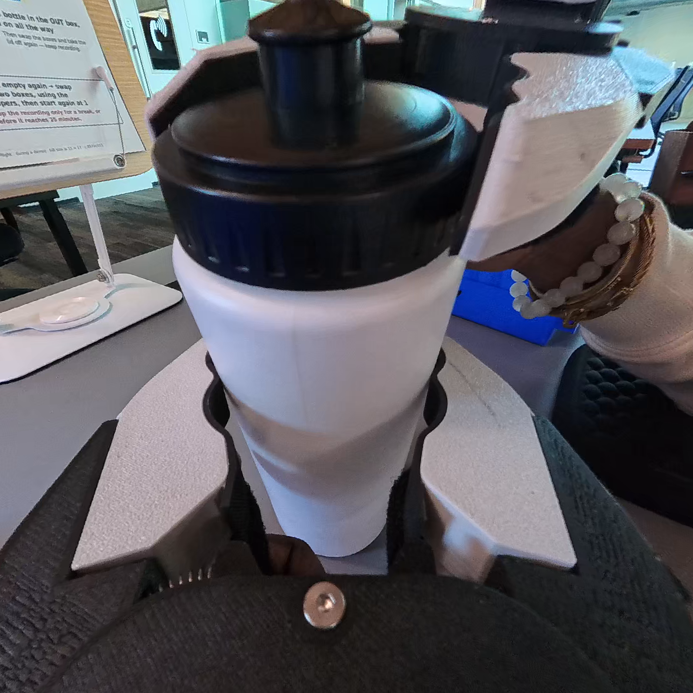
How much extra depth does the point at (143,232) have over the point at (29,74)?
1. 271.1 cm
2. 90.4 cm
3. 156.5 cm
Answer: 1
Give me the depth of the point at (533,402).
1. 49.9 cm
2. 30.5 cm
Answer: 2
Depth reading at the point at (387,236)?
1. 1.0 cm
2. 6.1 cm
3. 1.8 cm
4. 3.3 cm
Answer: 2
